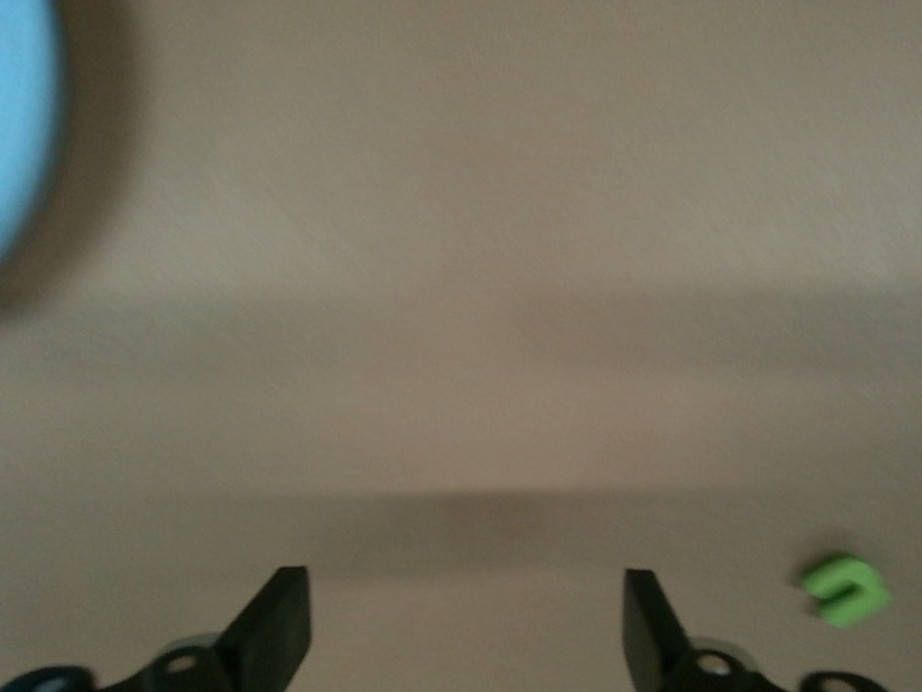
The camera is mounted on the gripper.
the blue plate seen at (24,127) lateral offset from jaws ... left 14.0 centimeters
